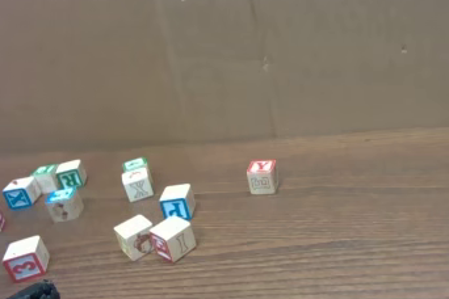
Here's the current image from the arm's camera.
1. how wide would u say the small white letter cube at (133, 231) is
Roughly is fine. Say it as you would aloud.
three centimetres
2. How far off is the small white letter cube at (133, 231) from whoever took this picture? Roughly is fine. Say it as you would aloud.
forty-three centimetres
